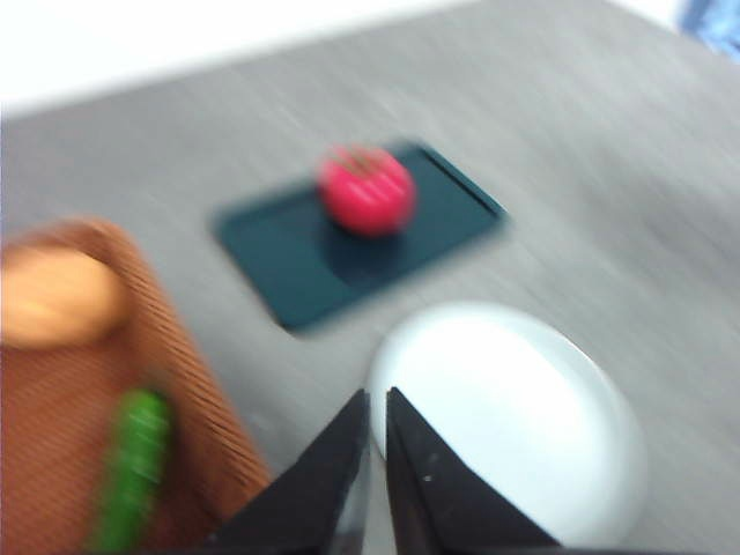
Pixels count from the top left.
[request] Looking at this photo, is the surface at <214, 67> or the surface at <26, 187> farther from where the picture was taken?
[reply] Between the surface at <26, 187> and the surface at <214, 67>, the one that lies farther from the camera is the surface at <214, 67>.
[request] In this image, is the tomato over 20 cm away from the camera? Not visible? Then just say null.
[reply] yes
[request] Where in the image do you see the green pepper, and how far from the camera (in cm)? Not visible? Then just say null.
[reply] <133, 468>, 32.1 cm
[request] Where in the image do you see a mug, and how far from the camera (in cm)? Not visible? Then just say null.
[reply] null
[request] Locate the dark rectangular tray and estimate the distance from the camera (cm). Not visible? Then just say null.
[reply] <290, 260>, 48.7 cm
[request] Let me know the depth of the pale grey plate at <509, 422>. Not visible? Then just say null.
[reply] From where the picture was taken, the pale grey plate at <509, 422> is about 39.5 cm away.
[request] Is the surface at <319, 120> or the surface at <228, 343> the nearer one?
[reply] The surface at <319, 120> and the surface at <228, 343> differ in depth, and the closer of them is the surface at <228, 343>.
